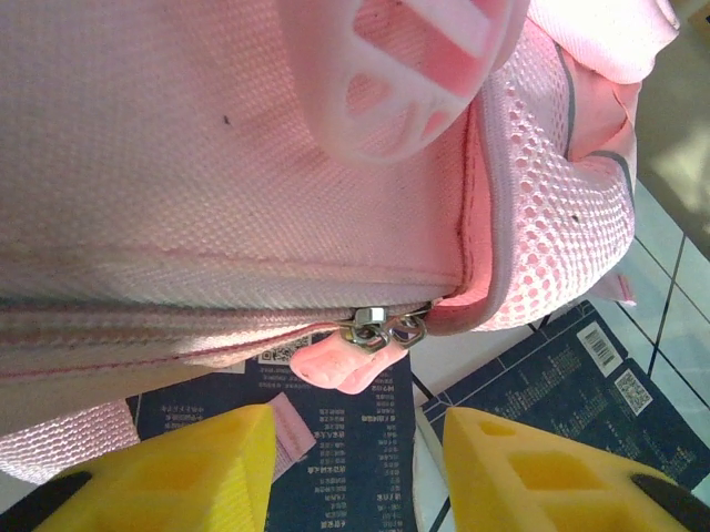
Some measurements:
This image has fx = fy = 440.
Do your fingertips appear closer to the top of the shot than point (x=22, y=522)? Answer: Yes
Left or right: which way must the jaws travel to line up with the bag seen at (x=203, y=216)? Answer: Left
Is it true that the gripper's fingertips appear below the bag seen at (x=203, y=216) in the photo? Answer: Yes
